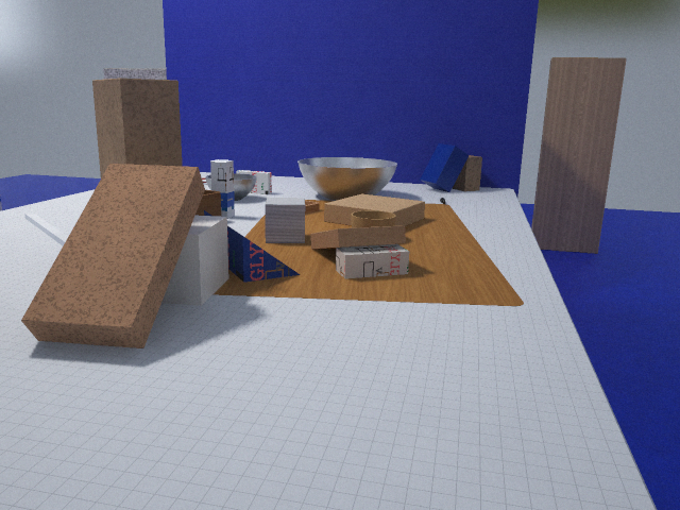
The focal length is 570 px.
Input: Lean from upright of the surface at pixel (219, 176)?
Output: ~0 deg
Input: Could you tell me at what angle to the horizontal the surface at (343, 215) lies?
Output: ~90 deg
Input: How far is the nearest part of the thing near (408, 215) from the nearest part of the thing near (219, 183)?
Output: ~5.8 inches
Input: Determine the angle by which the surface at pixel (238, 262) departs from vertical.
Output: ~0 deg
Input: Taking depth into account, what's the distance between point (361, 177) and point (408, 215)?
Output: ~7.1 inches
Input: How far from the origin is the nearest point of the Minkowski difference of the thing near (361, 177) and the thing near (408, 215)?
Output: ~2.1 inches
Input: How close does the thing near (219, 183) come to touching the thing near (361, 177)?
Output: ~7.1 inches
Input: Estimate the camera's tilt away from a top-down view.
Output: ~75 deg
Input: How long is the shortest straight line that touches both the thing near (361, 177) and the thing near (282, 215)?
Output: ~9.2 inches
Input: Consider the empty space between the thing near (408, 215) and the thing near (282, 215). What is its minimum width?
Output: ~3.5 inches
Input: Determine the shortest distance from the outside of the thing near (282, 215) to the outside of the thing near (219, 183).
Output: ~4.8 inches
